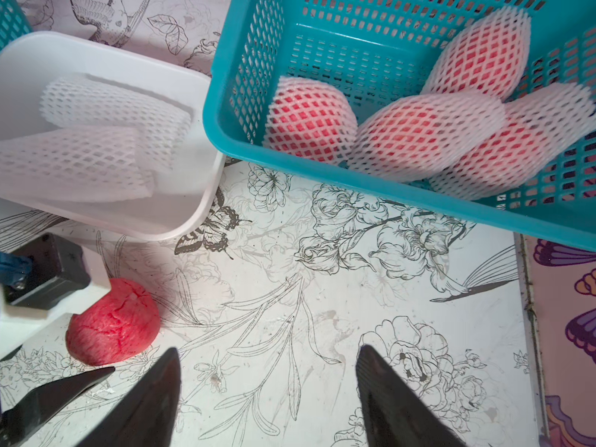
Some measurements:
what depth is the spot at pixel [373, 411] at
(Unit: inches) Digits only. 3
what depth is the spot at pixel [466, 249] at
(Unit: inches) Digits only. 13
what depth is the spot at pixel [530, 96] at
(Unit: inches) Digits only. 10
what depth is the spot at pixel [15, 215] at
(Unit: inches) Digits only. 10
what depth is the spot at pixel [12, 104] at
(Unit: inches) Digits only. 9
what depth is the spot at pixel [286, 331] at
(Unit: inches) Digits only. 11
